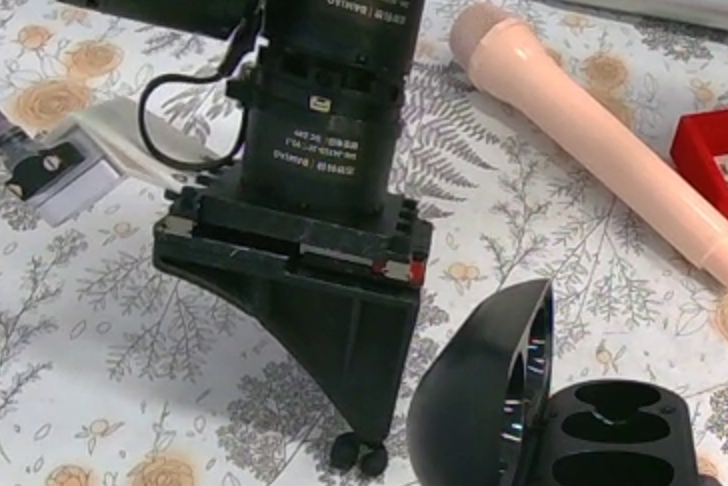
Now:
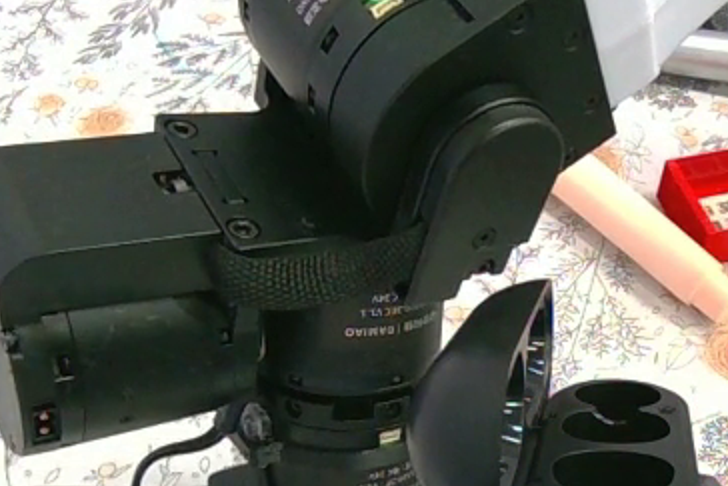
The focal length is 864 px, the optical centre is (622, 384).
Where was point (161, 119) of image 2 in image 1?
moved
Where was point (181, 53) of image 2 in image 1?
out of view
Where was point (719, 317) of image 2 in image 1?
out of view
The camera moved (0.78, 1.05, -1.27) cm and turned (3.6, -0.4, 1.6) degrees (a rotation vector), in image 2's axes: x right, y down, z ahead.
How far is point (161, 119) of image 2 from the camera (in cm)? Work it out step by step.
Same point in image 1: it moved, so can't triangulate
Depth ≈ 20.8 cm
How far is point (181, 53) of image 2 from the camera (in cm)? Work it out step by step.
Same point in image 1: out of view, so can't triangulate
Depth ≈ 57.3 cm
